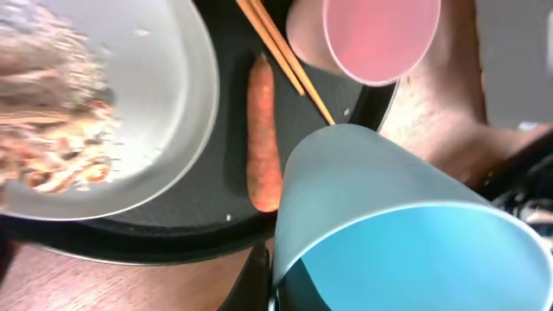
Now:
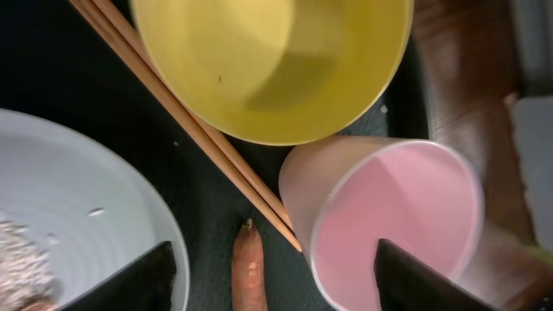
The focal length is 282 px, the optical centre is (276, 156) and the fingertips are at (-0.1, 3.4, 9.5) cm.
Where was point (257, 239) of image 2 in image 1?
[269, 69]
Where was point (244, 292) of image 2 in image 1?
[259, 110]
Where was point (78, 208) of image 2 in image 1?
[125, 24]
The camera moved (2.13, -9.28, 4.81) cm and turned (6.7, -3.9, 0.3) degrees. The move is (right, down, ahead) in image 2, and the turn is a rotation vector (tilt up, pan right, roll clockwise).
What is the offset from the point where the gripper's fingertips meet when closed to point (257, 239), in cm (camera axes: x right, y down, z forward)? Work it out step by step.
Same point in image 1: (269, 69)
Lens distortion: small
Without the rotation = (269, 69) rotated by (-6.7, 3.9, -0.3) degrees = (288, 104)
Parallax in y = 104 - 239 = -135 px
Pixels from centre = 104 - 156 = -52 px
Depth = (focal length × move down - pixels from centre × move ahead) / parallax = (282 × (-9.28) - (-52) × 4.81) / (-135) = (-2616.96 - (-250.12)) / (-135) = -2366.84 / (-135) = 17.5 cm
Right of the camera = (x - centre x) × depth / focal length = (257 - 276) × 17.5 / 282 = -1.2 cm
Down from the camera = (y - centre y) × depth / focal length = (239 - 156) × 17.5 / 282 = 5.2 cm
Offset = (right, down, depth) - fingertips = (-1.2, 5.2, 17.5) - (-0.1, 3.4, 9.5) = (-1.1, 1.8, 8.0) cm
Between the fingers? no
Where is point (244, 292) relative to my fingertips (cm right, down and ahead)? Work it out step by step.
Same point in image 1: (259, 110)
Lens distortion: small
Without the rotation = (259, 110) rotated by (-6.7, 3.9, -0.3) degrees = (278, 143)
Parallax in y = 143 - 292 = -149 px
Pixels from centre = 143 - 156 = -13 px
Depth = (focal length × move down - pixels from centre × move ahead) / parallax = (282 × (-9.28) - (-13) × 4.81) / (-149) = (-2616.96 - (-62.53)) / (-149) = -2554.43 / (-149) = 17.1 cm
Right of the camera = (x - centre x) × depth / focal length = (244 - 276) × 17.1 / 282 = -1.9 cm
Down from the camera = (y - centre y) × depth / focal length = (292 - 156) × 17.1 / 282 = 8.2 cm
Offset = (right, down, depth) - fingertips = (-1.9, 8.2, 17.1) - (-0.1, 3.4, 9.5) = (-1.8, 4.8, 7.6) cm
Between the fingers? no
